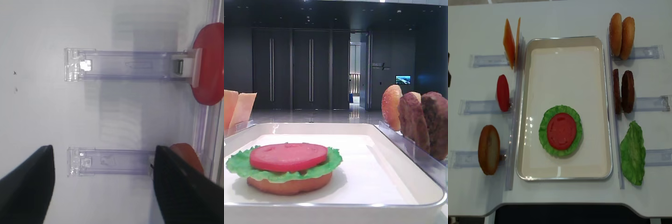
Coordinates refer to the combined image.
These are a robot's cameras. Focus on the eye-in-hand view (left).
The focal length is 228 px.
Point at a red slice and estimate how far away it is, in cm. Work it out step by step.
Position in the image: (213, 63)
Endpoints: (211, 105), (215, 23)
Apparent span = √((215 - 211)² + (105 - 23)²) = 82 px
Actual span ≈ 7.6 cm
Depth = focal length × actual span / apparent span = 228 × 7.6 / 82 = 21.1 cm
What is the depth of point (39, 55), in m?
0.274
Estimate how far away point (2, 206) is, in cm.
6.7
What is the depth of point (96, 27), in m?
0.267
